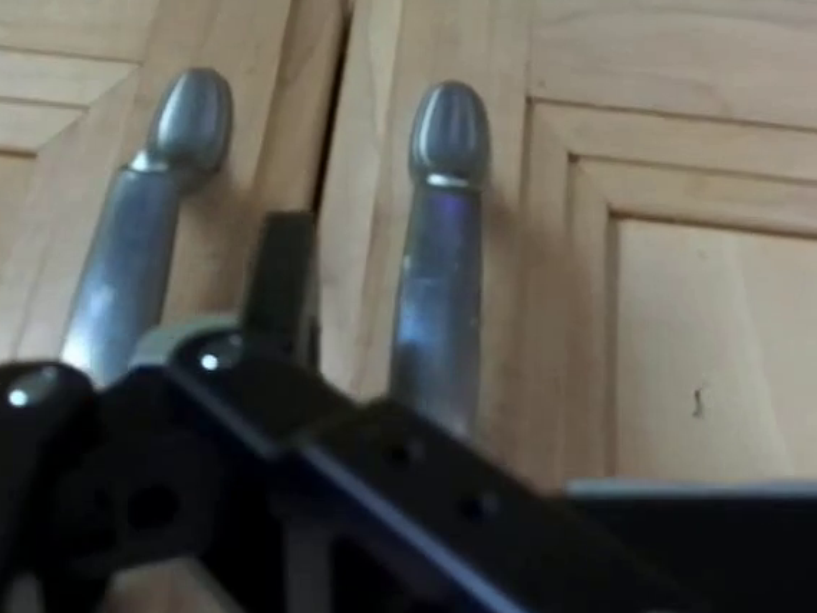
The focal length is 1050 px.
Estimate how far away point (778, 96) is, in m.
0.218
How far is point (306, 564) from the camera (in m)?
0.098
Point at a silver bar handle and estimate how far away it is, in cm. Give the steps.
Position in the image: (441, 282)
Edges: (402, 255), (481, 261)
Size in the image = sqrt((481 - 402)**2 + (261 - 255)**2) = 79 px
Actual size ~ 1.3 cm
Distance from the camera = focal length * actual size / size in the image = 1050 * 1.3 / 79 = 17.3 cm
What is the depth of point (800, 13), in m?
0.233
